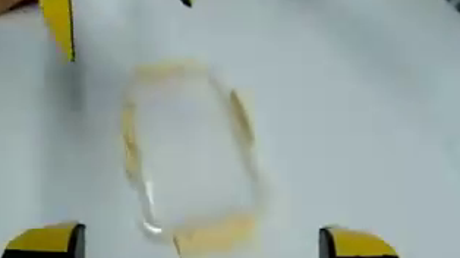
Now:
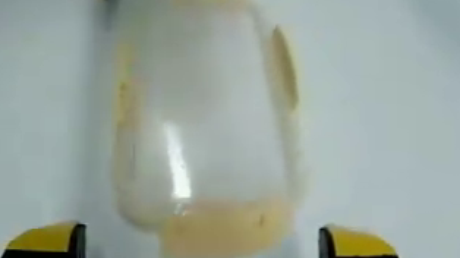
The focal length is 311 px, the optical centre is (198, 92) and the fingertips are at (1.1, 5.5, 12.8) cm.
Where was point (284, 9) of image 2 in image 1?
[232, 63]
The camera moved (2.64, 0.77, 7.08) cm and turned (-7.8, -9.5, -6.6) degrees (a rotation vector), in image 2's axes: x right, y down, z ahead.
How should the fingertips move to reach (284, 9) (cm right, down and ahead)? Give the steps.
Same point in image 1: (232, 63)
Lens distortion: too large to triangulate
Estimated depth ≈ 25.8 cm
Right of the camera ≈ 7.6 cm
Down from the camera ≈ -7.3 cm
Offset = (right, down, depth) - fingertips = (7.6, -7.3, 25.8) - (1.1, 5.5, 12.8) = (6.5, -12.8, 13.0) cm
Is that point where the fingertips would close? no
